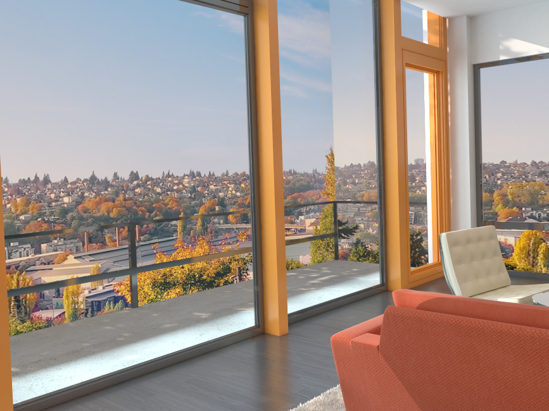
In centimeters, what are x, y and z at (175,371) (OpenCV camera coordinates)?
(-68, 113, 388)

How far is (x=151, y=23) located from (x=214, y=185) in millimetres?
1253

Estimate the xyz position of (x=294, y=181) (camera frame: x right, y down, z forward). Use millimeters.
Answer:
(182, -219, 5012)

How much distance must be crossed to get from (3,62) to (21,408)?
1.95m

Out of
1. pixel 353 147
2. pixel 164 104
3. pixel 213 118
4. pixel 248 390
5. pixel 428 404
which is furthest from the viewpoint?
pixel 353 147

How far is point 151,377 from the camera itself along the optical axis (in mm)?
3795

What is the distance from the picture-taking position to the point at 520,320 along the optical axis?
6.26 ft

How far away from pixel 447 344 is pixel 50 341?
240 centimetres

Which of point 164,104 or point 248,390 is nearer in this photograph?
point 248,390

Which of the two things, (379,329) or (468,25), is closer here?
(379,329)

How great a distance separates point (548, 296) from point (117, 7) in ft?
11.2

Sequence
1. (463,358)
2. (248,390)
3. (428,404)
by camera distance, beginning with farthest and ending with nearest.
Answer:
(248,390) → (428,404) → (463,358)

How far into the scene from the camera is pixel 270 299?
465cm

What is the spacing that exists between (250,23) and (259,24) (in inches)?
2.9

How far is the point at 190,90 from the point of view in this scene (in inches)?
163

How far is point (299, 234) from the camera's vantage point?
16.7ft

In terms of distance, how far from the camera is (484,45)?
21.8ft

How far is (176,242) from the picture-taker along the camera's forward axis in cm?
406

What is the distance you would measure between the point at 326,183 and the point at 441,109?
230cm

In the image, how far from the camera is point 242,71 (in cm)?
452

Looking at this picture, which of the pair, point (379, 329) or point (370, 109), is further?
point (370, 109)

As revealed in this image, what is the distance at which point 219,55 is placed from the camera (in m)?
4.33

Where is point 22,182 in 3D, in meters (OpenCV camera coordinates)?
(-1.44, -0.13, 3.25)
